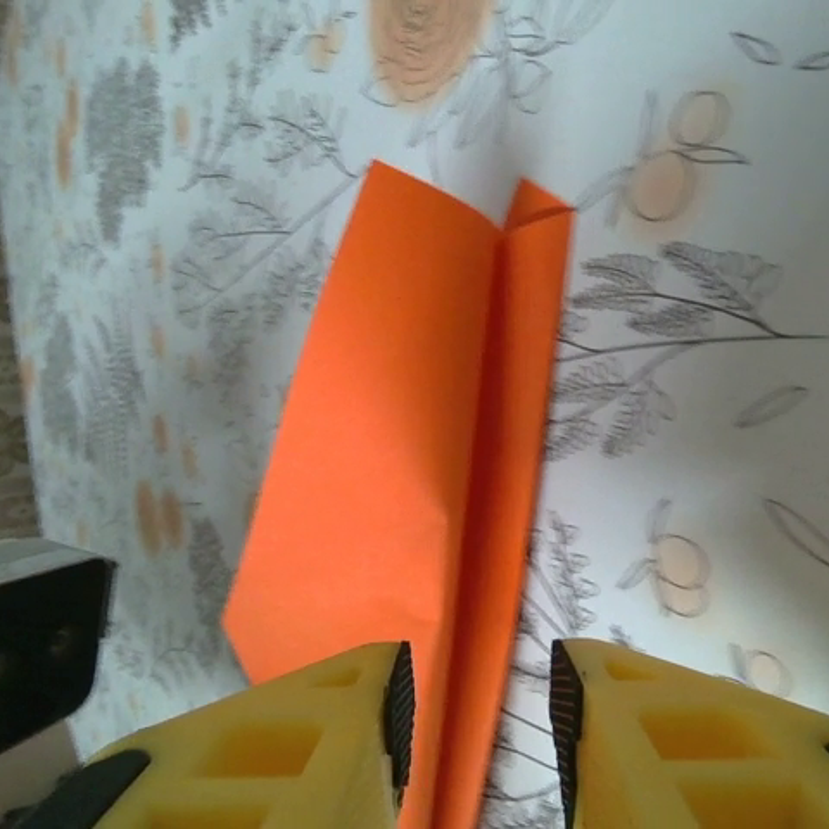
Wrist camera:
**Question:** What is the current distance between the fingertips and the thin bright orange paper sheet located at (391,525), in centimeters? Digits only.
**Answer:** 4.1

